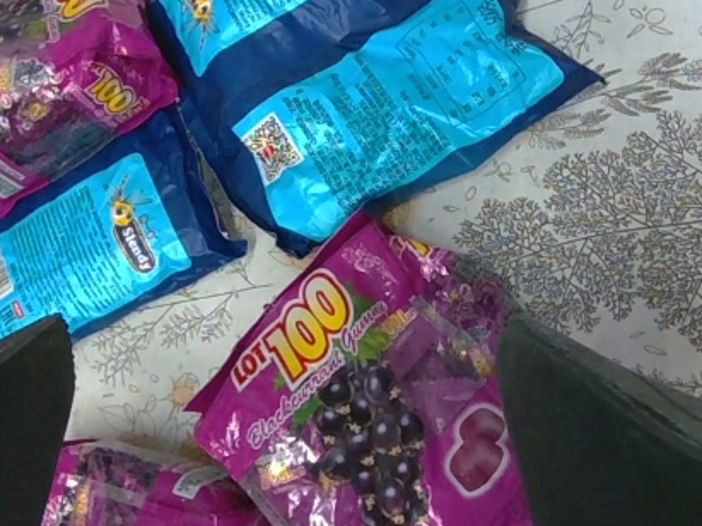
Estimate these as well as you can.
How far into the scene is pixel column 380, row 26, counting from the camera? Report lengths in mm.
Its depth is about 361 mm.

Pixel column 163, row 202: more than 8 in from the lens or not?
yes

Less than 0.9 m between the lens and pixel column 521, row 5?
yes

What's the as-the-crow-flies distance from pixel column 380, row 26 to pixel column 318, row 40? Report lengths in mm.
Just about 31 mm.

